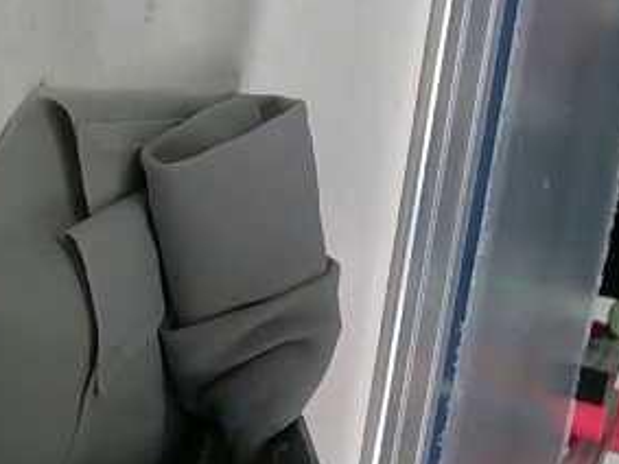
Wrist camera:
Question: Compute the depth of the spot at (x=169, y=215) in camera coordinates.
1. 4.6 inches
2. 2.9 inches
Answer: 1

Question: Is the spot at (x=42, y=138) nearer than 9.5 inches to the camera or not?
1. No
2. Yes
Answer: 2

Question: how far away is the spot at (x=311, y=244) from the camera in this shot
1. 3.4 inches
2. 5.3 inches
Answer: 2

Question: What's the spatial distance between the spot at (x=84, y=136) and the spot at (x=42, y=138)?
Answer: 0.2 inches

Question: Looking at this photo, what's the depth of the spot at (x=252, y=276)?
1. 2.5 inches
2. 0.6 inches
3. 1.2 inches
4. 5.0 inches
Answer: 4

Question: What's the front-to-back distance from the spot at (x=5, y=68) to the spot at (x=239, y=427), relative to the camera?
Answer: 1.3 inches

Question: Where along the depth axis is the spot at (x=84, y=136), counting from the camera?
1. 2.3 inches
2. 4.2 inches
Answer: 2

